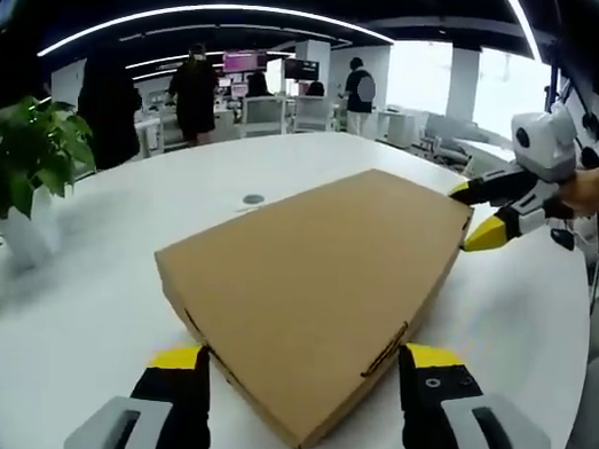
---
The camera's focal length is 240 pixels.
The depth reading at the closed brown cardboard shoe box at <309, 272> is 5.4 inches.
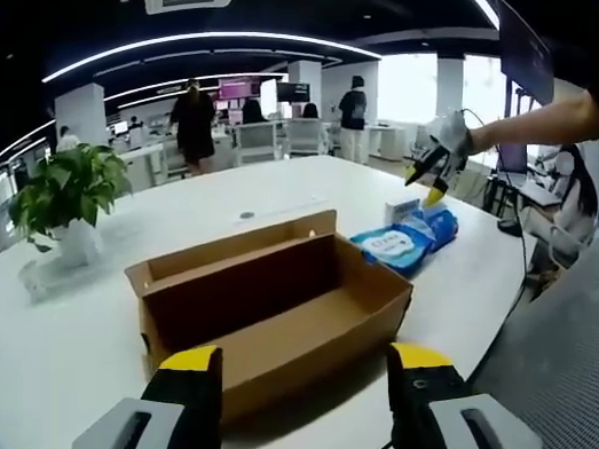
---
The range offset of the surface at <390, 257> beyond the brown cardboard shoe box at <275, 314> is 2.6 inches.
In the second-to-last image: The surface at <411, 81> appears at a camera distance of 167.4 inches.
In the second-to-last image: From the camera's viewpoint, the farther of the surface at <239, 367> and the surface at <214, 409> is the surface at <214, 409>.
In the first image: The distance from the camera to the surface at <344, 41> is 194.3 inches.
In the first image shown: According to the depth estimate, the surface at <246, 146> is 31.3 inches from the camera.
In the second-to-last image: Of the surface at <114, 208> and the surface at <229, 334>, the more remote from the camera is the surface at <114, 208>.
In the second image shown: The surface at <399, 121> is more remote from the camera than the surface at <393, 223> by 170.7 inches.
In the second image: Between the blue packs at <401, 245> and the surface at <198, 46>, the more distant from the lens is the surface at <198, 46>.
